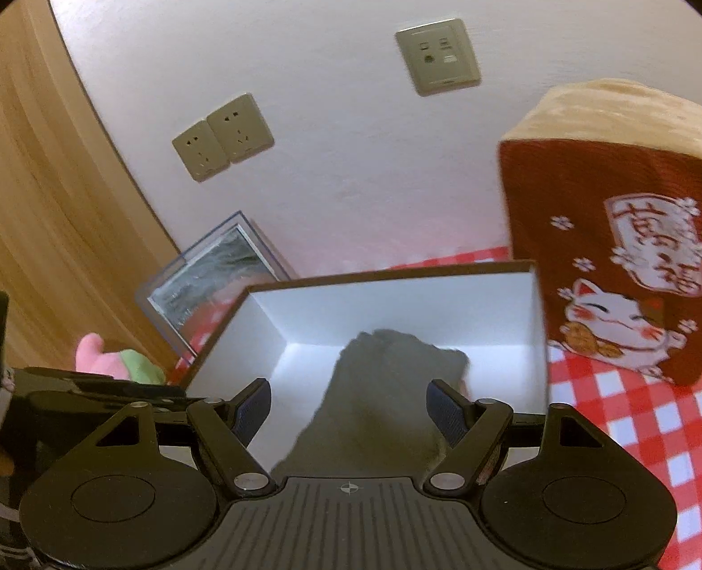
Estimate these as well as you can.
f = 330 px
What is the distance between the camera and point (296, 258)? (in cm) 58
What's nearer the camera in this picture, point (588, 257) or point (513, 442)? point (513, 442)
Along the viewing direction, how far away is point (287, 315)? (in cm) 42
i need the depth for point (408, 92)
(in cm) 36
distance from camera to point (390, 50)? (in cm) 33
